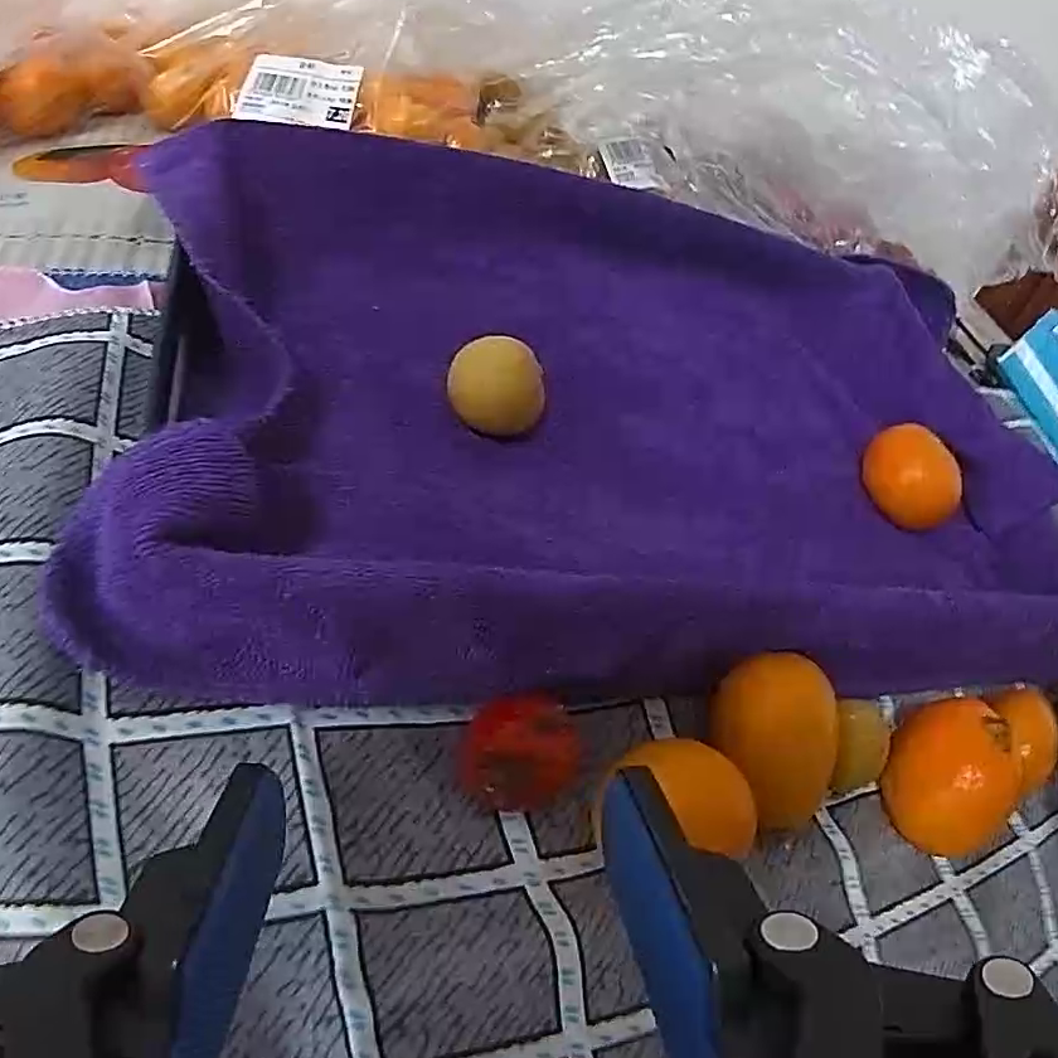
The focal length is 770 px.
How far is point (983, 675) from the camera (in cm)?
21.4
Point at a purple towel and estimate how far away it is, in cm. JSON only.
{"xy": [582, 416], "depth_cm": 23.2}
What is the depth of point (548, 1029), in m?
0.127
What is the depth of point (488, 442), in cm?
21.2
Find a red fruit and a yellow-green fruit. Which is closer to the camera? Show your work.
Red fruit: pixel (520, 750), depth ≈ 14.7 cm
Yellow-green fruit: pixel (496, 384), depth ≈ 19.9 cm
Comparison: 14.7 < 19.9
Closer: red fruit
